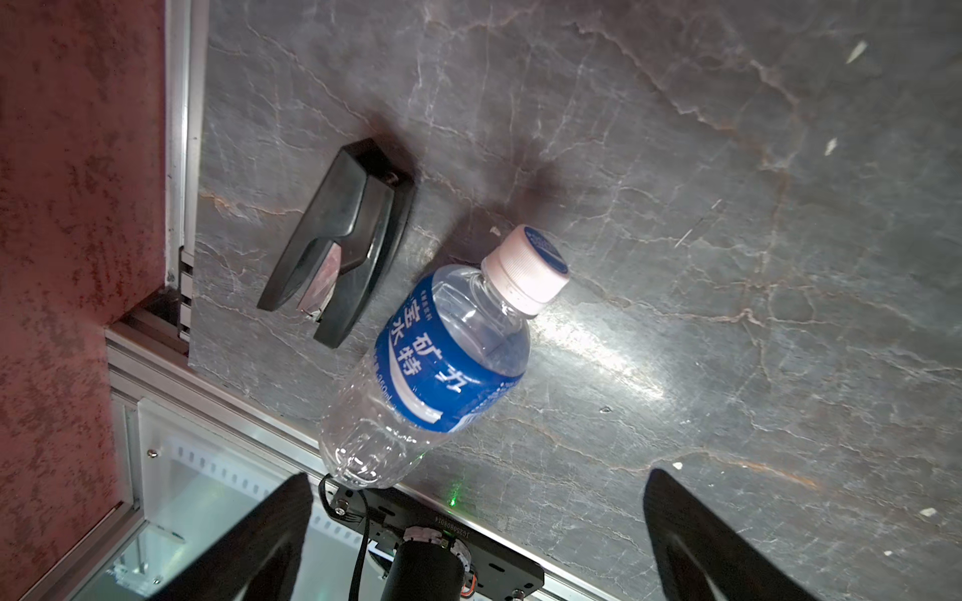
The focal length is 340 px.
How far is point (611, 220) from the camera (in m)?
0.158
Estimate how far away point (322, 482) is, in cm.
28.5
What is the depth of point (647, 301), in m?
0.173
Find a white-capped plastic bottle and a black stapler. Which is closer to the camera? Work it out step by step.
White-capped plastic bottle: at (446, 359), depth: about 13.1 cm
Black stapler: at (345, 239), depth: about 15.6 cm
Comparison: 13.1 < 15.6
Closer: white-capped plastic bottle
